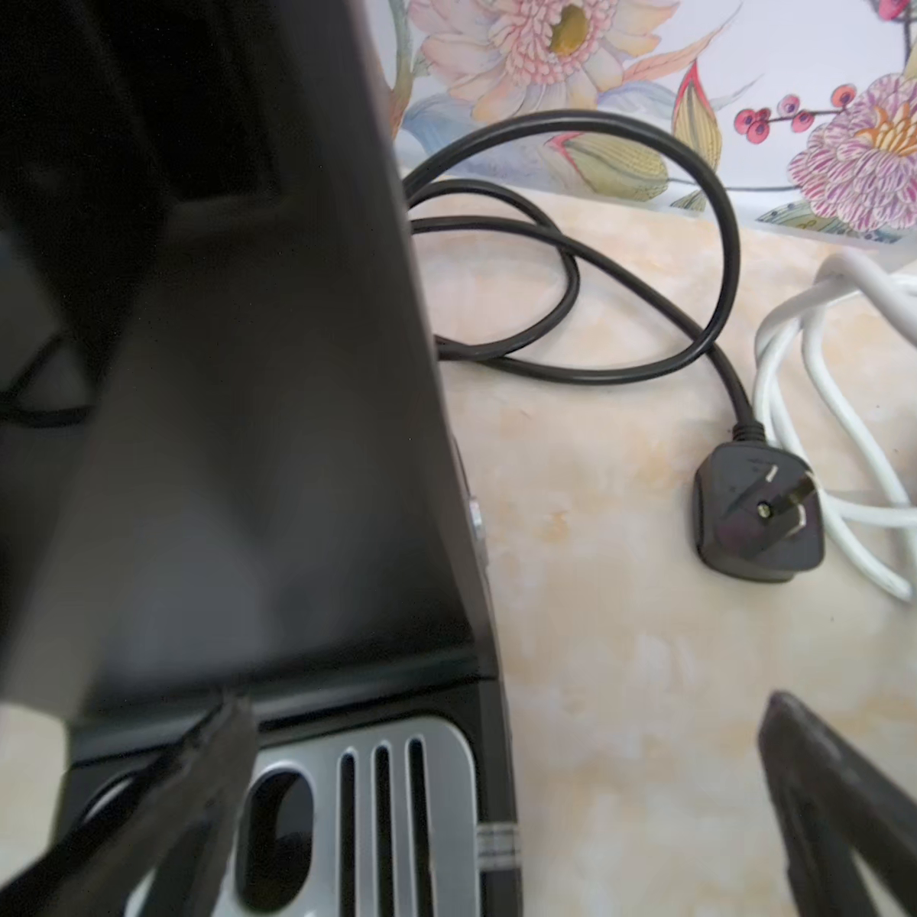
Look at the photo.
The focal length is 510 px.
* **the plug seen at (756, 516) forward offset from fingertips along the tool axis:** 8.8 cm
* **finger-to-drip tray seen at (378, 795) gap:** 6.2 cm
* **the plug seen at (756, 516) L/R of the fingertips:** right
